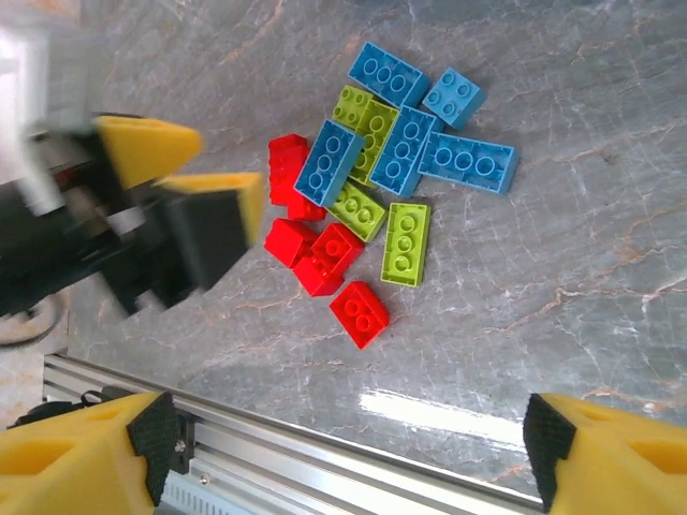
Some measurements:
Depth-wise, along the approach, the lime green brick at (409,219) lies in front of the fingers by 243 mm.
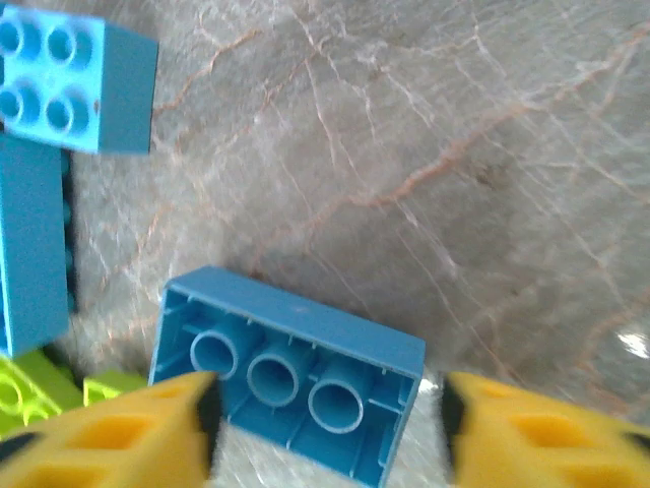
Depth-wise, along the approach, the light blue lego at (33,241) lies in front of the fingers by 36 mm.
